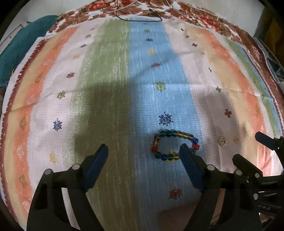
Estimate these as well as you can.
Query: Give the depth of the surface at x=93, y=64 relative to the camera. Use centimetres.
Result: 19.8
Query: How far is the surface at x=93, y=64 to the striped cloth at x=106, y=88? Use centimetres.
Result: 7.9
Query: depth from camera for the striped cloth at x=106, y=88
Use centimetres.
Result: 17.9
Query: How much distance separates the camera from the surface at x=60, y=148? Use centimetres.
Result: 13.0
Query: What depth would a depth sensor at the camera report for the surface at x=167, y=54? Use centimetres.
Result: 22.4
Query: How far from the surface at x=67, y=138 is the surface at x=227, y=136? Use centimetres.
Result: 28.0
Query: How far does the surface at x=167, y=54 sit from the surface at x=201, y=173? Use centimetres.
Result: 24.9
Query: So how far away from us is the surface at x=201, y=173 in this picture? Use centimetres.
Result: 6.5
